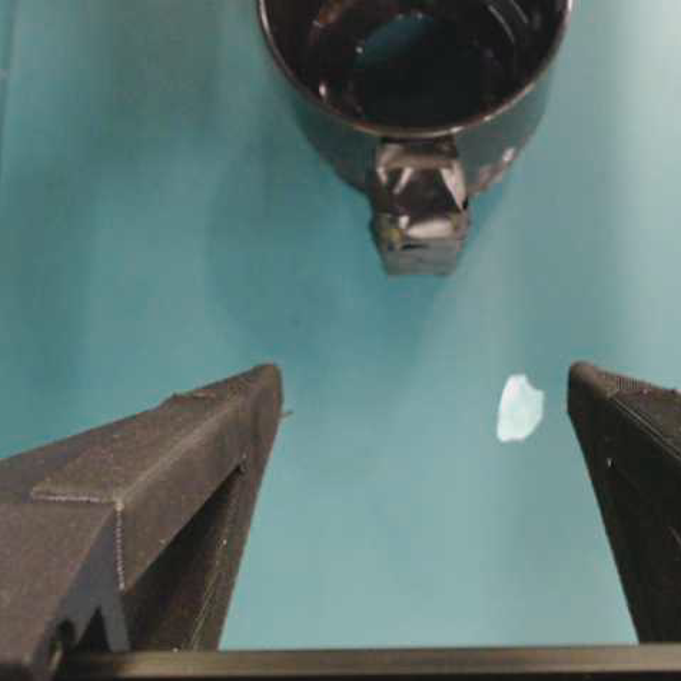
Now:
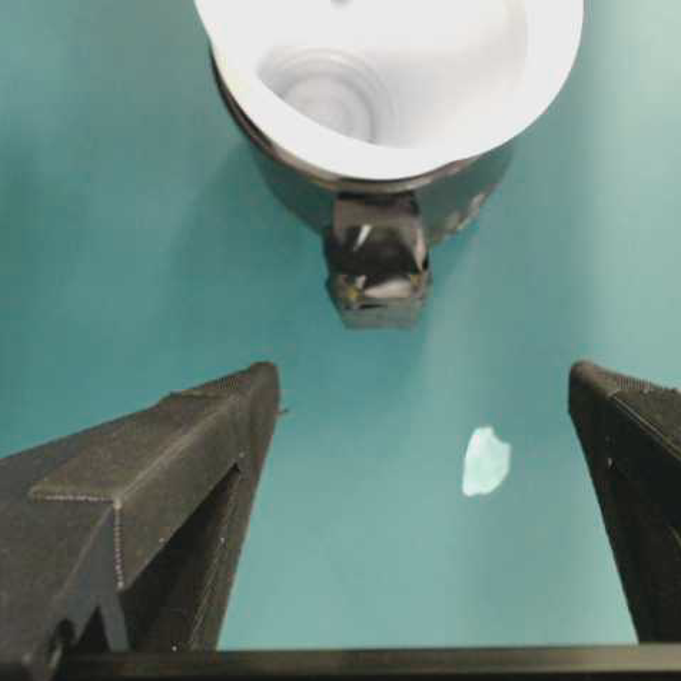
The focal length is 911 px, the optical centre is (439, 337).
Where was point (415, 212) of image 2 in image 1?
[455, 155]
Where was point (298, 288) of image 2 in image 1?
[336, 238]
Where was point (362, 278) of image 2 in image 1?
[405, 218]
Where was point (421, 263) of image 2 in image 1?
[461, 204]
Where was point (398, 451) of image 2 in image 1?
[434, 397]
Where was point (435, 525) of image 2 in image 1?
[470, 469]
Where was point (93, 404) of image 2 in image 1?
[139, 350]
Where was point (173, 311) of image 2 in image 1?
[215, 260]
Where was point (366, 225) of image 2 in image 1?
[408, 167]
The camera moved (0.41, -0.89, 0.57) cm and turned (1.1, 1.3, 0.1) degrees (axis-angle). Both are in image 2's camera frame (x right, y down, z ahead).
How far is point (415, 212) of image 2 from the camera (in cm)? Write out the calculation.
In image 1: (455, 155)
Lens distortion: small
Without the rotation = (455, 155) rotated by (-1.1, -1.3, -0.1) degrees = (434, 173)
Parallax in y = 173 - 212 = -39 px
Pixels from centre = 173 - 337 = -164 px
Depth = (focal length * move down - pixels from centre * move ahead) / parallax = (911 * (-0.89) - (-164) * 0.57) / (-39) = (-810.79 - (-93.48)) / (-39) = -717.31 / (-39) = 18.4 cm
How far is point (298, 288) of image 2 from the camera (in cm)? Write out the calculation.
In image 1: (336, 238)
Lens distortion: small
Without the rotation = (336, 238) rotated by (-1.1, -1.3, -0.1) degrees = (315, 256)
Parallax in y = 256 - 288 = -32 px
Pixels from centre = 256 - 337 = -81 px
Depth = (focal length * move down - pixels from centre * move ahead) / parallax = (911 * (-0.89) - (-81) * 0.57) / (-32) = (-810.79 - (-46.17)) / (-32) = -764.62 / (-32) = 23.9 cm
